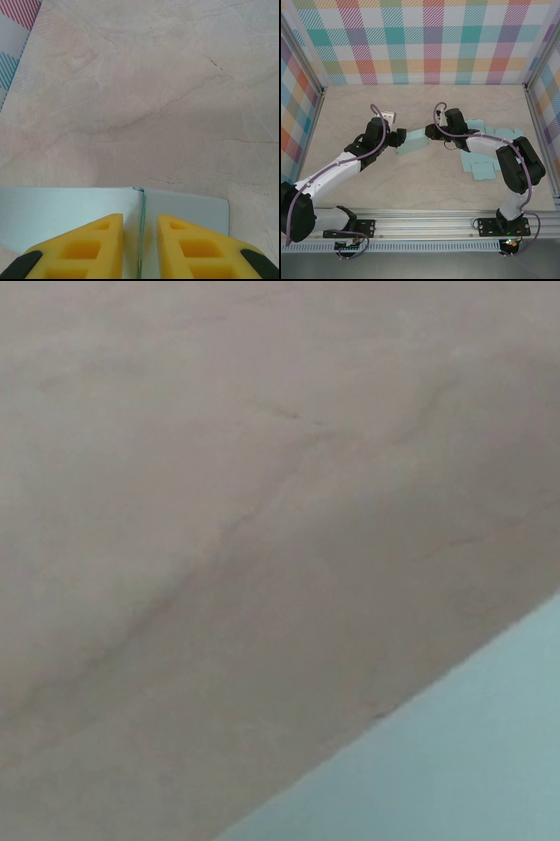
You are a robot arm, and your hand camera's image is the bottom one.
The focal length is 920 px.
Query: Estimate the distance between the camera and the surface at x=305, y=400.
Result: 34.0 cm
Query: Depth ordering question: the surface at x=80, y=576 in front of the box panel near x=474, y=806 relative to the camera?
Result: no
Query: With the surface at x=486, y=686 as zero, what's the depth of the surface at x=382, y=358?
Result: 16.7 cm
